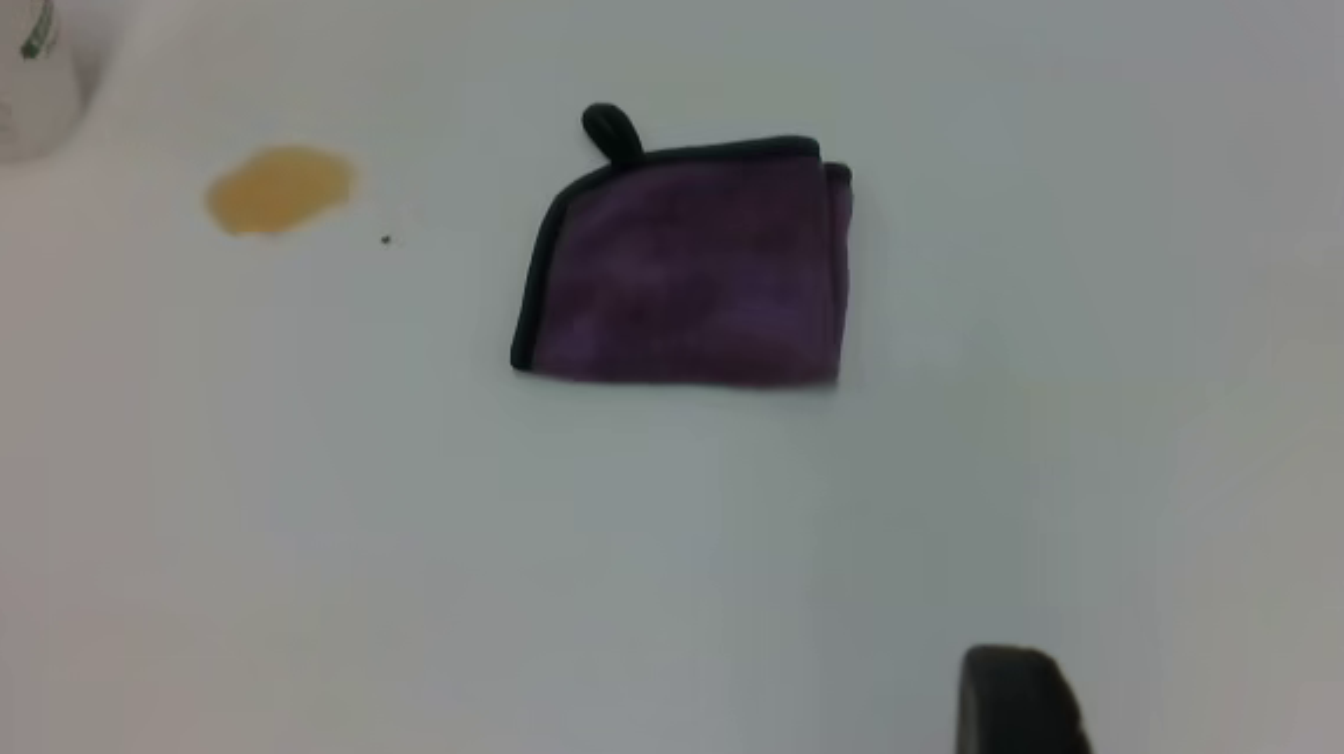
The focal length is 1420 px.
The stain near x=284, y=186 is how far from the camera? 61.6 centimetres
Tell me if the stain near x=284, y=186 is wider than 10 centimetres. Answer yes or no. no
